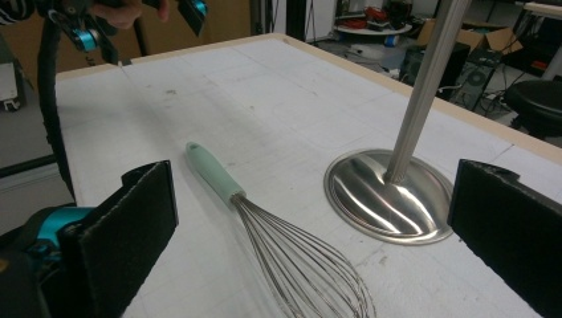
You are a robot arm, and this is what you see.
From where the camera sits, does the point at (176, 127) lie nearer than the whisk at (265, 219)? nope
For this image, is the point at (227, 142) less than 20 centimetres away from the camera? nope
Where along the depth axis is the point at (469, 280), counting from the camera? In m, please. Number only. 0.237
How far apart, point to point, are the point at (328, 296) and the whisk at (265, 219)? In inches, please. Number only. 3.6
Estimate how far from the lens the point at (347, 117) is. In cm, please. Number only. 44.6
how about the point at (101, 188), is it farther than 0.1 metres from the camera yep
